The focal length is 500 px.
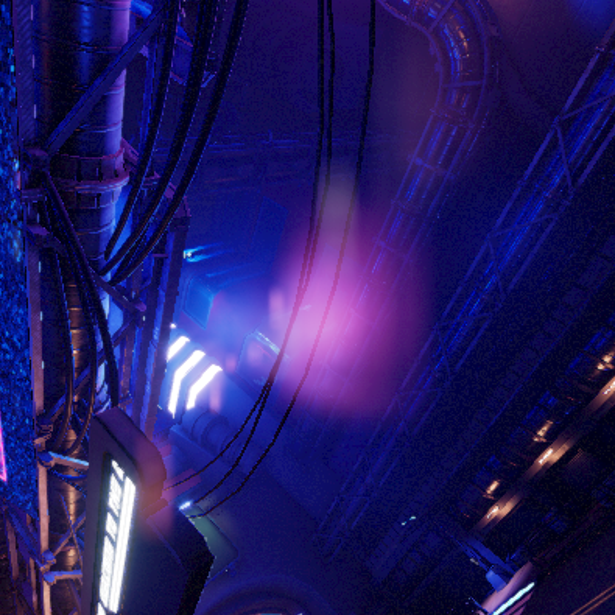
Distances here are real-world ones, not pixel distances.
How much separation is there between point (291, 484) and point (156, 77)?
3831cm

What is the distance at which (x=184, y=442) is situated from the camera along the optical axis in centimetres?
4212

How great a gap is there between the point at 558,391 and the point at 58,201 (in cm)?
2520

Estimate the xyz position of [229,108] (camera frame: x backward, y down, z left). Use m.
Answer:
(-52.87, -20.11, 8.34)

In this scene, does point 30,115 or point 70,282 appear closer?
point 30,115

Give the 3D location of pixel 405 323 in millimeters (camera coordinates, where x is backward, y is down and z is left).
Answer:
(-43517, 1562, -7950)

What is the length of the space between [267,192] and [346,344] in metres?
20.8

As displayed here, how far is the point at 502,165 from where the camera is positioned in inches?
1801

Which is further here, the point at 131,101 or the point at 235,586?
the point at 131,101

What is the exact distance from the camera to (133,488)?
4361 millimetres

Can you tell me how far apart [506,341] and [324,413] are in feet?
54.0

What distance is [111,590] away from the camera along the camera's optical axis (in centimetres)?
555

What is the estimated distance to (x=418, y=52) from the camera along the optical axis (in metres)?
53.5

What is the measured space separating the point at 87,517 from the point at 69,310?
4211 millimetres

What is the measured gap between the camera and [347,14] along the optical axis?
56131 millimetres

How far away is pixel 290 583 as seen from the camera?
116 feet

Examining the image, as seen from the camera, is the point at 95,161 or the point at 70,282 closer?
the point at 95,161

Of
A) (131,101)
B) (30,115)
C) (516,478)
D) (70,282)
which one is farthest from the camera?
(131,101)

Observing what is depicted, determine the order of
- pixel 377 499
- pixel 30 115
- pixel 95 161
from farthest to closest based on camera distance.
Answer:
pixel 377 499 > pixel 95 161 > pixel 30 115

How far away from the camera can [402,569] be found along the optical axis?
113ft

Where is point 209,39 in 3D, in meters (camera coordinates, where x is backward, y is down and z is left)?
(-5.58, -2.84, 1.09)

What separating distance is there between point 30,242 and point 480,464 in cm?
2765

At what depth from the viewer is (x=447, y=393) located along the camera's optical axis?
30.0 meters
